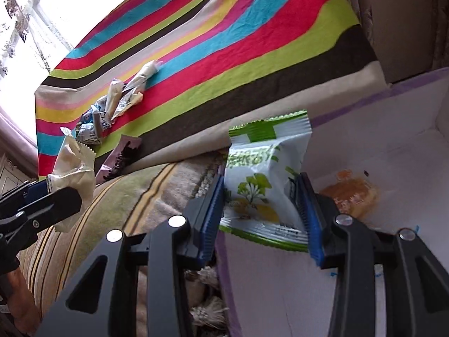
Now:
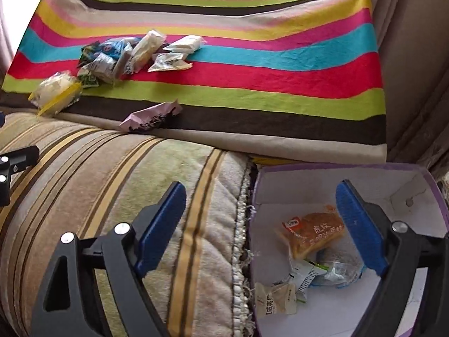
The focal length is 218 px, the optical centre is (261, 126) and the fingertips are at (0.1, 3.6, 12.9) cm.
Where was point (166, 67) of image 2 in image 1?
[125, 107]
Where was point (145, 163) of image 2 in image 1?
[98, 206]
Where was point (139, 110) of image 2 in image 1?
[106, 158]
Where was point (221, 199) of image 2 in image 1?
[156, 219]
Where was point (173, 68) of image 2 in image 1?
[130, 104]
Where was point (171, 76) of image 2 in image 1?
[137, 111]
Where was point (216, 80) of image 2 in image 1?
[170, 93]
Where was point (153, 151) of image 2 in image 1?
[108, 192]
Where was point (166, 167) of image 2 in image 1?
[111, 204]
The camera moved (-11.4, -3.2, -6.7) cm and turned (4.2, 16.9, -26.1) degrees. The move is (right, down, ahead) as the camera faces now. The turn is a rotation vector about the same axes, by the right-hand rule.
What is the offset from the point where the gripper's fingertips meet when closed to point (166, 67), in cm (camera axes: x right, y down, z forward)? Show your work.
Match in image 1: (125, 107)
Lens distortion: too large to triangulate
Estimated depth ≈ 29.2 cm
Right of the camera ≈ -14.1 cm
Down from the camera ≈ -8.8 cm
From the fingertips = (right, down, depth) - fingertips = (-14.1, -8.8, 29.2) - (0.1, 3.6, 12.9) = (-14.2, -12.4, 16.3) cm
Between the fingers? no
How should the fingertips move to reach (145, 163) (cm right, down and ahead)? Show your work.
Match in image 1: (98, 206)
Lens distortion: too large to triangulate
Estimated depth ≈ 16.3 cm
Right of the camera ≈ -9.9 cm
Down from the camera ≈ 3.1 cm
From the fingertips = (right, down, depth) - fingertips = (-9.9, 3.1, 16.3) - (0.1, 3.6, 12.9) = (-10.0, -0.5, 3.4) cm
Between the fingers? no
